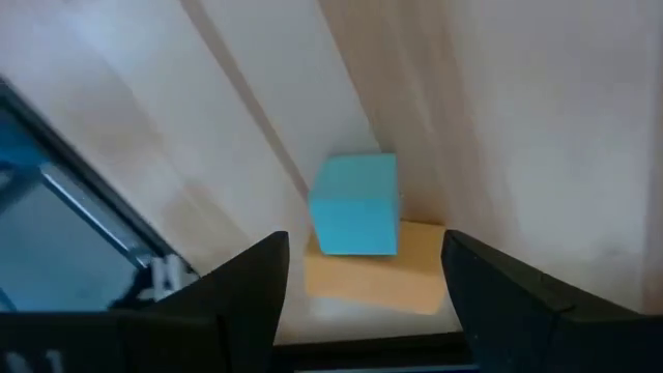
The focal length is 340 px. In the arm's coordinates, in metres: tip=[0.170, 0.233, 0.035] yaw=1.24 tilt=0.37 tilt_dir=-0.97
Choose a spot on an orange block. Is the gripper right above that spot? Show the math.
Orange block: at (378, 275)
Going straight down, the gripper lands at: (373, 223)
Error right in the image ≈ 0.003 m
Error up in the image ≈ -0.028 m
Image right, in the arm's axes = (cos(yaw), sin(yaw)) = (cos(1.24), sin(1.24)) = (0.325, 0.946)
Image up, in the arm's axes = (-sin(yaw), cos(yaw)) = (-0.946, 0.325)
Move = error right × image right + error up × image up = 0.003 × (0.325, 0.946) + (-0.028) × (-0.946, 0.325) = (0.027, -0.006) m
New position = tip + move = (0.170, 0.233) + (0.027, -0.006) = (0.197, 0.227) m
Distance to move = √(0.027² + (-0.006)²) = 0.028 m
Lined up (within 0.02 m)? 0.028 ≥ 0.02, so no
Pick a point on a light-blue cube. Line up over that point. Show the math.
Light-blue cube: at (355, 203)
Going straight down, the gripper lands at: (373, 223)
Error right in the image ≈ -0.007 m
Error up in the image ≈ 0.007 m
Image right, in the arm's axes = (cos(yaw), sin(yaw)) = (cos(1.24), sin(1.24)) = (0.325, 0.946)
Image up, in the arm's axes = (-sin(yaw), cos(yaw)) = (-0.946, 0.325)
Move = error right × image right + error up × image up = -0.007 × (0.325, 0.946) + 0.007 × (-0.946, 0.325) = (-0.009, -0.004) m
New position = tip + move = (0.170, 0.233) + (-0.009, -0.004) = (0.161, 0.229) m
Distance to move = √((-0.009)² + (-0.004)²) = 0.010 m
Lined up to begin with (within 0.02 m)? 0.010 < 0.02, so yes
